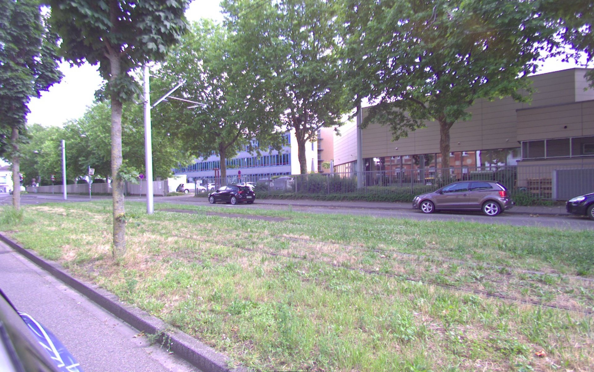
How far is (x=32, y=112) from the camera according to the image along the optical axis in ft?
38.7

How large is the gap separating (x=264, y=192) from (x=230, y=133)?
238 inches

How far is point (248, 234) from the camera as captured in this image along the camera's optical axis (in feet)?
27.7

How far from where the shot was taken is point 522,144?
21.4 m

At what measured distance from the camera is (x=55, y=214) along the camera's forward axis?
16.6 metres

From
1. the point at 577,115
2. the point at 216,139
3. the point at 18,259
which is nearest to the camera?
the point at 18,259

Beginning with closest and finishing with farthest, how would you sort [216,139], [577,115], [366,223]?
[366,223]
[577,115]
[216,139]

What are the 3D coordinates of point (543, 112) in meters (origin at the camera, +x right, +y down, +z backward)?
(13.92, -3.87, -17.10)

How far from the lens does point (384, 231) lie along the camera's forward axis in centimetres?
738

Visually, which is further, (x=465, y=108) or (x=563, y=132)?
(x=563, y=132)

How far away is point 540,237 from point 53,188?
8950 cm

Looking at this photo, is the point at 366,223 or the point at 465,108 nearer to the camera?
the point at 366,223

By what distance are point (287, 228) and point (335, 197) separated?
1340 centimetres

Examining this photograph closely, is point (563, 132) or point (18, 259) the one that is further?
point (563, 132)

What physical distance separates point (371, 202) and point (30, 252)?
17.3m

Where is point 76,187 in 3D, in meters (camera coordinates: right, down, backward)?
(-42.37, 0.49, -60.63)

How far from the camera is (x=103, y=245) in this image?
7.34 meters

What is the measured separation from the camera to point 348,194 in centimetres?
2169

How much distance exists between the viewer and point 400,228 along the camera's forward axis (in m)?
8.59

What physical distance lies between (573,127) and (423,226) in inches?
550

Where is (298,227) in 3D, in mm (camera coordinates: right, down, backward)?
(181, 1245, -9337)

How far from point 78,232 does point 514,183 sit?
71.4 feet

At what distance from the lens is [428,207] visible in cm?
1385
